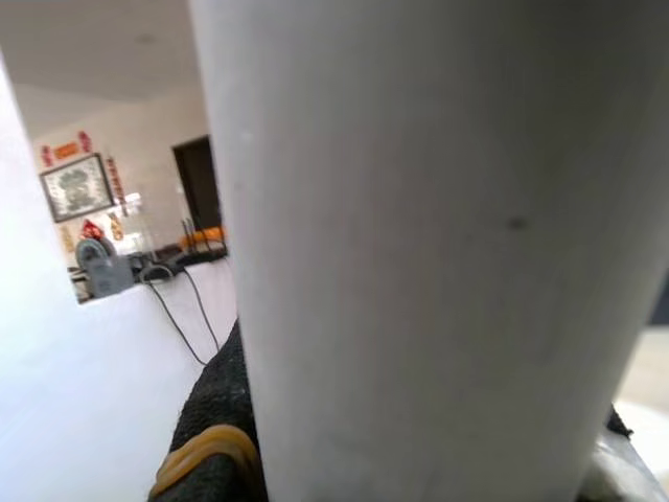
Could you check if pixel (455, 464) is closer to the camera than 3 cm?
Options: No | Yes
No
Depth of pixel (347, 479) from the viewer?
Options: 1.9 cm | 6.4 cm | 3.5 cm | 11.8 cm
6.4 cm
What depth would a depth sensor at the camera report for pixel (425, 447)?
Options: 4.0 cm | 2.6 cm | 8.9 cm | 5.9 cm
5.9 cm
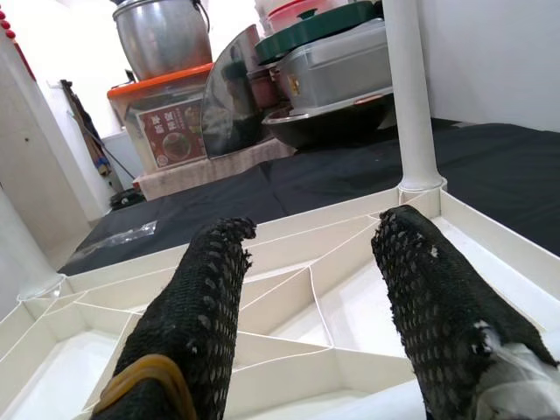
Could you check if pixel (171, 174) is closer to the camera than 200 cm?
Options: No | Yes
Yes
Depth of pixel (282, 336) from the viewer?
Options: 28.3 cm | 119.8 cm | 13.8 cm | 58.2 cm
28.3 cm
What depth would a depth sensor at the camera report for pixel (413, 45)?
Options: 136.8 cm | 270.8 cm | 69.1 cm | 34.9 cm
34.9 cm
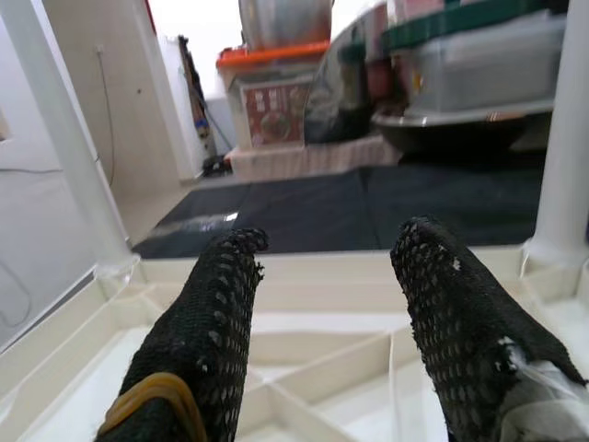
Could you check if pixel (88, 360) is closer to the camera than 10 cm?
Options: No | Yes
No
Depth of pixel (472, 42) from the viewer?
Options: 62.6 cm | 33.4 cm
62.6 cm
What depth would a depth sensor at the camera report for pixel (388, 68)?
Options: 102.0 cm | 191.7 cm
102.0 cm
